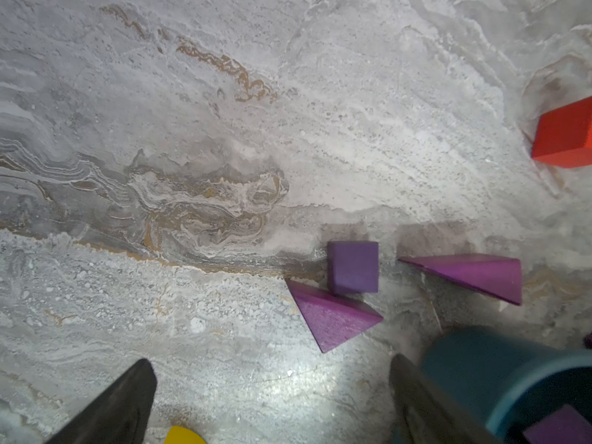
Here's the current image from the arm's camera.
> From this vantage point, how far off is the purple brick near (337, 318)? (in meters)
0.140 meters
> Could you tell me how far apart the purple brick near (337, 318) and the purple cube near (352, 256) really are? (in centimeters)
3.6 centimeters
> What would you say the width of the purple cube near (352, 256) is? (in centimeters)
3.1 centimeters
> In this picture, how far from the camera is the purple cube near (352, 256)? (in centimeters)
15.4 centimeters
